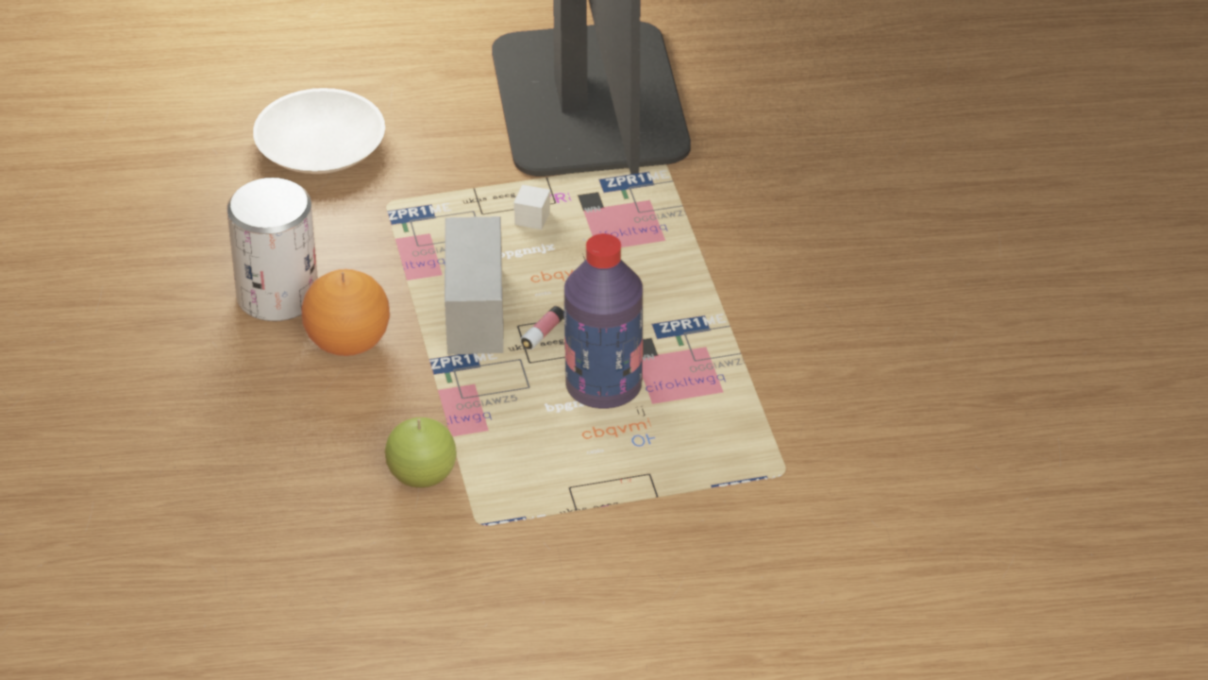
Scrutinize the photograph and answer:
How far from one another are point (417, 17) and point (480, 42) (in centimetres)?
7.6

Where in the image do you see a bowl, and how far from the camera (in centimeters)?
(319, 130), 294.7 centimeters

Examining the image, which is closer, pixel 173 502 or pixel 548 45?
pixel 173 502

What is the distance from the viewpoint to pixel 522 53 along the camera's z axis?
302.7cm

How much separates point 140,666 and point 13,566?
159 mm

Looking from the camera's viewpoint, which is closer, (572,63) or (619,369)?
(619,369)

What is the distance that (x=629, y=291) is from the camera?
2.599m

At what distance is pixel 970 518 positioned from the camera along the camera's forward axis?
8.429 ft

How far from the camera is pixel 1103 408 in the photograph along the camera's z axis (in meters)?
2.667

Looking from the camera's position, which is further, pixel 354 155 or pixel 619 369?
pixel 354 155

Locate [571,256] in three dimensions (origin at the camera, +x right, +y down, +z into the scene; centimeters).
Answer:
(-3.0, -7.6, 281.6)

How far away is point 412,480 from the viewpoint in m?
2.570

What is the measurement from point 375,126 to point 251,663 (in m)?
0.666

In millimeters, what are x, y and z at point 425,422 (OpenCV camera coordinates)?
(-149, 69, 2577)

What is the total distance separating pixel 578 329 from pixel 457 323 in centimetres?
13.3

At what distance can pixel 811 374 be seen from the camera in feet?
8.858

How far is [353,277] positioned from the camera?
2.690 meters

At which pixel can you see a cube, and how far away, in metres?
(531, 207), 2.829 metres

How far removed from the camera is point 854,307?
276.5 centimetres
